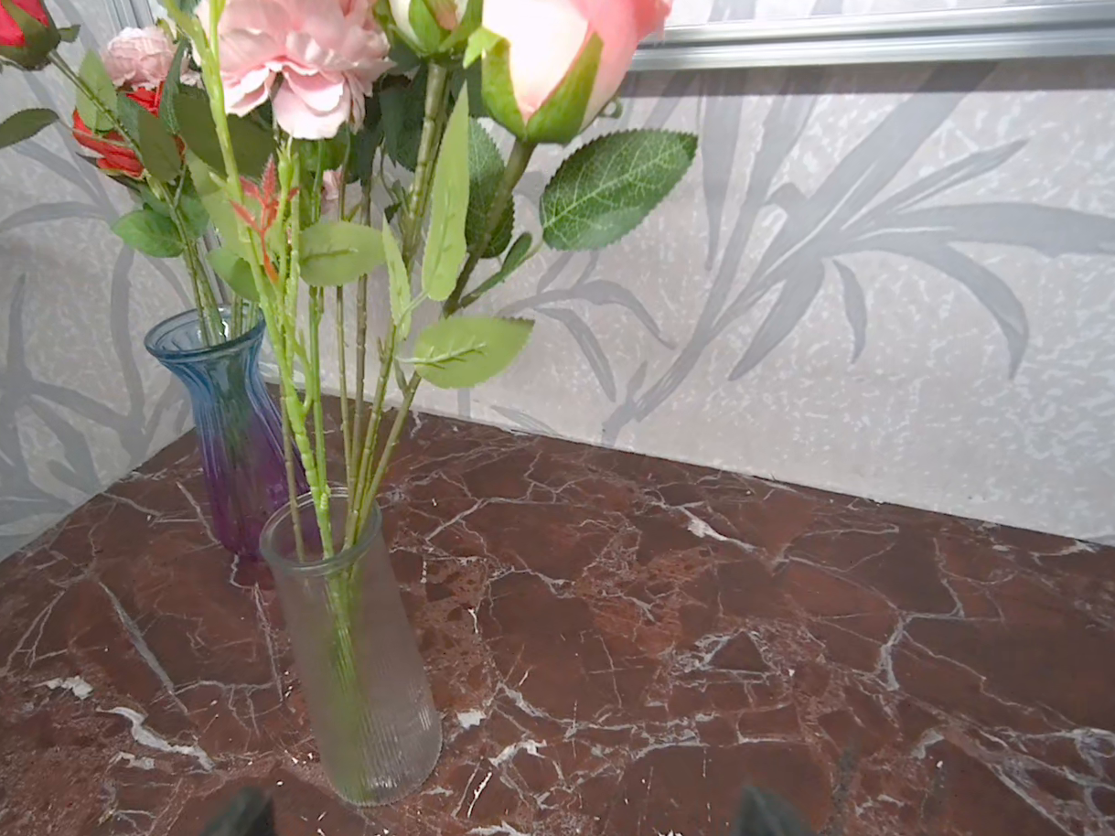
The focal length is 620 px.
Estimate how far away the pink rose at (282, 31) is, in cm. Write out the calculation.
True span ≈ 6.0 cm
Opposite edges: (218, 39), (374, 21)
Span in the image = √((374 − 218)² + (39 − 21)²) = 157 px
Depth = focal length × true span / span in the image = 620 × 6.0 / 157 = 23.7 cm
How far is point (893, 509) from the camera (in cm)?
61.9
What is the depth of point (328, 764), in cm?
41.9
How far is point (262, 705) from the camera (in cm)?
49.6
